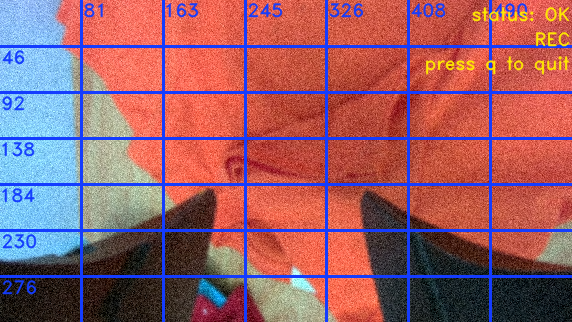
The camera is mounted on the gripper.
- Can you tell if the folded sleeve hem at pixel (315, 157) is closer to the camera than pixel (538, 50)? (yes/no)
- No.
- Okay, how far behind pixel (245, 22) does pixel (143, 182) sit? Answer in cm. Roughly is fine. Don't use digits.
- Twelve centimetres.
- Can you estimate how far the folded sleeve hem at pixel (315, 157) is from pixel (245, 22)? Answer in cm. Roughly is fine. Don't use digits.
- Eleven centimetres.
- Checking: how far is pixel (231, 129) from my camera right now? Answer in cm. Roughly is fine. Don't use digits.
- Twenty-four centimetres.
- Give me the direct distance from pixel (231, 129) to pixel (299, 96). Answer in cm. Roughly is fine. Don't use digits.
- Seven centimetres.
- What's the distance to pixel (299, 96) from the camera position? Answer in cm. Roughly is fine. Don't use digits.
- Twenty centimetres.
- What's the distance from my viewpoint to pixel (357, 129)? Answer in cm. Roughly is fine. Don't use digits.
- Eighteen centimetres.
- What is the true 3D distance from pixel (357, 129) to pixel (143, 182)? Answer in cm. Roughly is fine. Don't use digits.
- Twenty-six centimetres.
